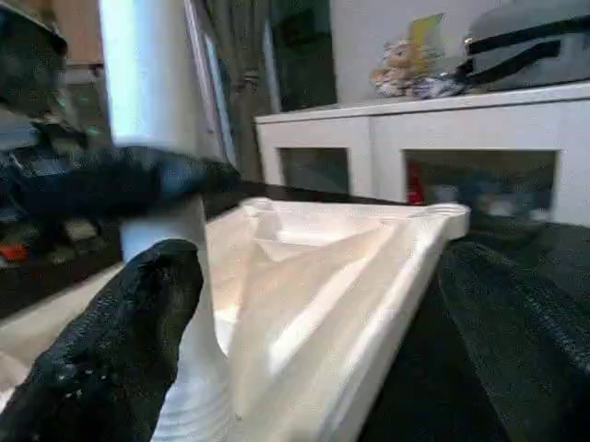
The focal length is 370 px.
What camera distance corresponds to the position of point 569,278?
16.82 inches

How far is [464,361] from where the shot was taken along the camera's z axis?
308mm

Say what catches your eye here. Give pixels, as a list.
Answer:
- upright leg (152, 75)

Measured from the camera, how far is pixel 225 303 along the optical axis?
15.85 inches

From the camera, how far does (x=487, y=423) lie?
247mm
